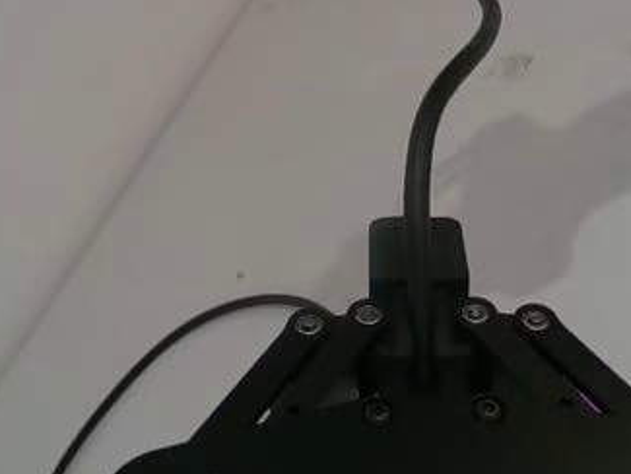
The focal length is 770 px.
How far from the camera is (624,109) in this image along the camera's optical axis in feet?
1.15

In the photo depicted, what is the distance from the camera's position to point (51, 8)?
50.6cm

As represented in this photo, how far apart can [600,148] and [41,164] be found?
0.36 meters

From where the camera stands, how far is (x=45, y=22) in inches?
19.84

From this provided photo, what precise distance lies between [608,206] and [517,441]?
0.23 m

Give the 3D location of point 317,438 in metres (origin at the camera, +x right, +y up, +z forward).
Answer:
(0.001, -0.029, 0.115)

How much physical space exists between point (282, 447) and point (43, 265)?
1.477 feet

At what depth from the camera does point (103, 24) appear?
0.54m

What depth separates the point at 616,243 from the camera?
308mm

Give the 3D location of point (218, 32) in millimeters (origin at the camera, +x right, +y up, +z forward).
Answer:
(-78, 166, 619)

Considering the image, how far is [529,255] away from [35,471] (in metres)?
0.28

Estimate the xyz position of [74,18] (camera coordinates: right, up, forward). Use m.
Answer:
(-0.160, 0.147, 0.520)

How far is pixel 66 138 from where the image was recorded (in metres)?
0.53

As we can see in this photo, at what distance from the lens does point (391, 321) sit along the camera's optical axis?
6.03 inches

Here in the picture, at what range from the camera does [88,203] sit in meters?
0.55

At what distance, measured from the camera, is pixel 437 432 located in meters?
0.12

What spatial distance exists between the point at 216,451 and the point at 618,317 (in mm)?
216
